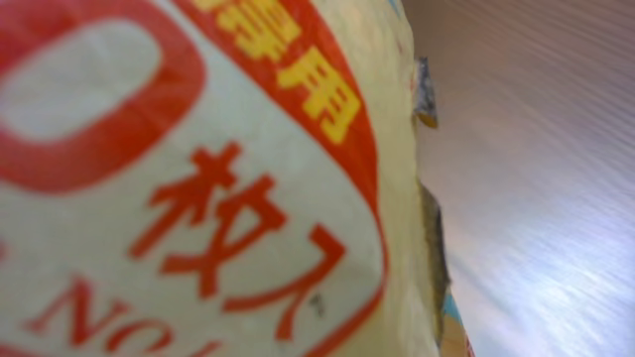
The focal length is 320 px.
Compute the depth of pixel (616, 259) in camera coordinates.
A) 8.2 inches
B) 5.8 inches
B) 5.8 inches
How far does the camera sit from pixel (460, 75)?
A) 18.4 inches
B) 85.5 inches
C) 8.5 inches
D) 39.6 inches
C) 8.5 inches
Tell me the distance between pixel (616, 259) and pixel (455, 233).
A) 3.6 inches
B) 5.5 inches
A) 3.6 inches
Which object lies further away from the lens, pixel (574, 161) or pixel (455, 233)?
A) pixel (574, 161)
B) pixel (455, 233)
B) pixel (455, 233)
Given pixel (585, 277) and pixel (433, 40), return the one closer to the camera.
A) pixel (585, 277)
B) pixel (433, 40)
A) pixel (585, 277)
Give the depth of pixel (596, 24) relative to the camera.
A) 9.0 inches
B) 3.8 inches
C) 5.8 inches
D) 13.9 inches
C) 5.8 inches
